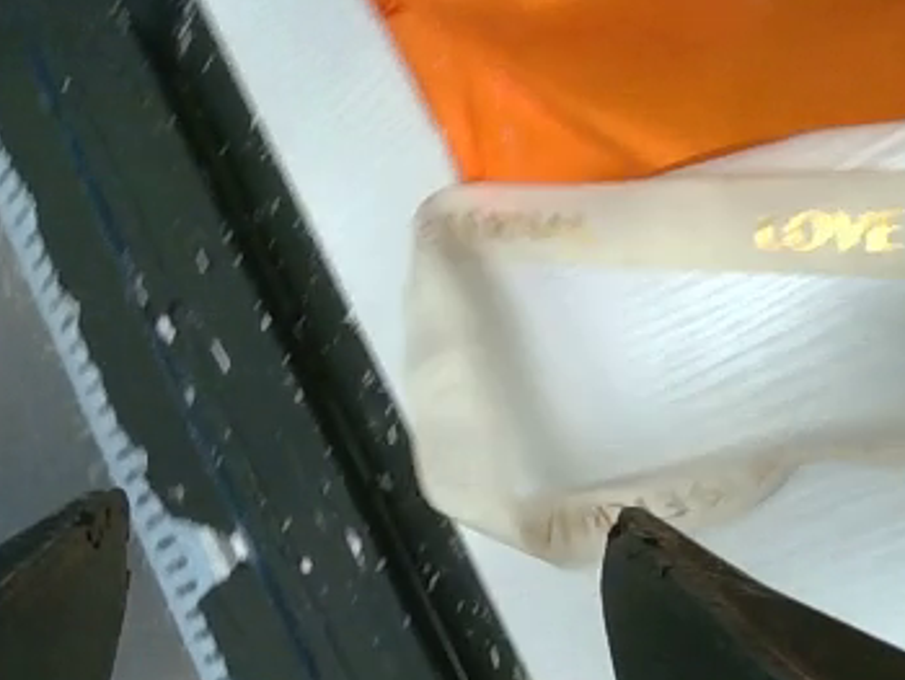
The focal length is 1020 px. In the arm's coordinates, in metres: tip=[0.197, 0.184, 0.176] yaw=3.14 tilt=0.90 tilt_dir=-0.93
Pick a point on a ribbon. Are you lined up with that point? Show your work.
Ribbon: pixel (720, 223)
Where the gripper would land if lowered straight down: (728, 380)
Gap right in the image ≈ -0.004 m
Gap up in the image ≈ 0.042 m
Image right, in the arm's axes = (cos(yaw), sin(yaw)) = (cos(3.14), sin(3.14)) = (-1.000, 0.002)
Image up, in the arm's axes = (-sin(yaw), cos(yaw)) = (-0.002, -1.000)
Move = gap right × image right + gap up × image up = -0.004 × (-1.000, 0.002) + 0.042 × (-0.002, -1.000) = (0.004, -0.042) m
Goal = tip + move = (0.197, 0.184) + (0.004, -0.042) = (0.201, 0.142) m
Distance to move = √(0.004² + (-0.042)²) = 0.042 m
Lined up (within 0.02 m)? 0.042 ≥ 0.02, so no
